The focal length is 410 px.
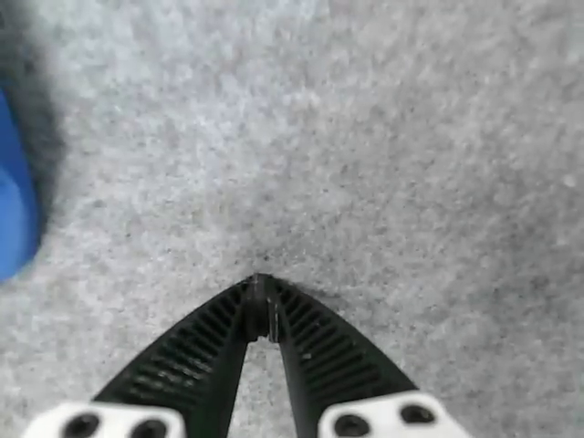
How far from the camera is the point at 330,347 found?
9.5 cm

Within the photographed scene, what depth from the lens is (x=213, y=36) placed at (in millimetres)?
93

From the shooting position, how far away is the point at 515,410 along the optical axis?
12.2 cm

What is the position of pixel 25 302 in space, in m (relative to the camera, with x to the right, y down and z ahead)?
(-0.071, 0.024, 0.115)

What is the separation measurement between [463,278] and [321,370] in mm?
48

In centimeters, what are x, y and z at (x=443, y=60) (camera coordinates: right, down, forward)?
(3.6, -3.5, 9.4)

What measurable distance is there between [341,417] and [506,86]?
8.0 centimetres

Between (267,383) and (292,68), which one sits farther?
(267,383)

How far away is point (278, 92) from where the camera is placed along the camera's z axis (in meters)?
0.10

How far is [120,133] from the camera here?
10.0 centimetres

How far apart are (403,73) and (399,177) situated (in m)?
0.02

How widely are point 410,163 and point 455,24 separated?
32 mm

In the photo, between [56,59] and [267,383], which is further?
[267,383]

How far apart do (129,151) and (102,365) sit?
0.209 ft

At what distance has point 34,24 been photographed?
0.09m

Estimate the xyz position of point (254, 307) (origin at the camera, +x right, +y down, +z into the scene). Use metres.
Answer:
(-0.007, 0.024, 0.110)

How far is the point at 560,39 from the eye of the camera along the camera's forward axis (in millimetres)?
92

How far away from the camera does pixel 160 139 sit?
0.10m

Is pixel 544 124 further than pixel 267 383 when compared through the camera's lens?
No

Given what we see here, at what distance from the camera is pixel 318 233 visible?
4.21 inches
